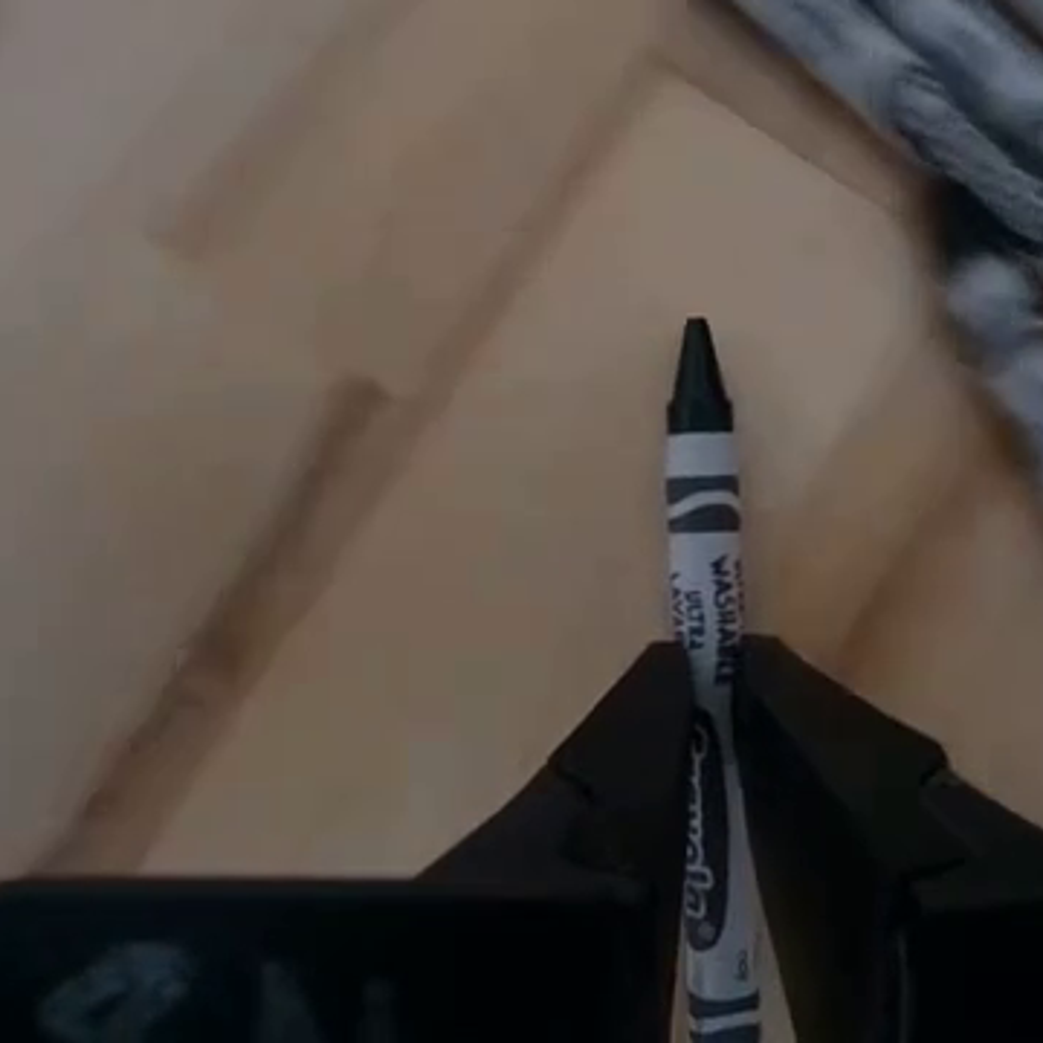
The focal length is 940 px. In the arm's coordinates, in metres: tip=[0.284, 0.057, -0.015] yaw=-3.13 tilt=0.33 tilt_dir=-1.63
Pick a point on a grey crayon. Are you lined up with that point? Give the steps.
Grey crayon: pixel (992, 299)
Spot straight below the gripper: (733, 694)
Gap right in the picture: about 0.024 m
Gap up in the picture: about 0.043 m
Picture right, in the arm's axes = (cos(yaw), sin(yaw)) = (cos(-3.13), sin(-3.13)) = (-1.000, -0.012)
Picture up, in the arm's axes = (-sin(yaw), cos(yaw)) = (0.012, -1.000)
Move = gap right * picture right + gap up * picture up = 0.024 * (-1.000, -0.012) + 0.043 * (0.012, -1.000) = (-0.023, -0.043) m
New position = tip + move = (0.284, 0.057) + (-0.023, -0.043) = (0.261, 0.014) m
Distance to move = sqrt((-0.023)^2 + (-0.043)^2) = 0.049 m
Lined up (within 0.02 m)? 0.049 >= 0.02, so no
